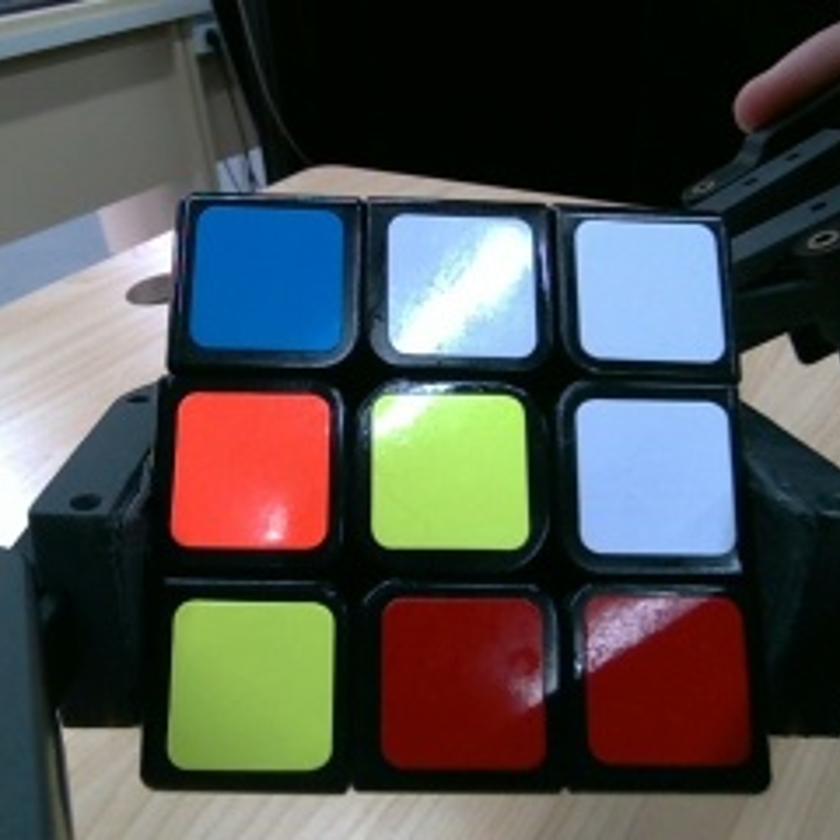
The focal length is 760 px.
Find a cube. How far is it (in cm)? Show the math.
Position in the image: (449, 491)
Edge pixels: (152, 491), (743, 491)
Size in pixels = 743 - 152 = 591 px
Actual size ≈ 5.9 cm
Distance from the camera = focal length · actual size / size in pixels = 760 · 5.9 / 591 = 7.6 cm
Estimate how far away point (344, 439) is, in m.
0.077
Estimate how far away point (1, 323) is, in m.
0.478
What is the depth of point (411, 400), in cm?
7.7
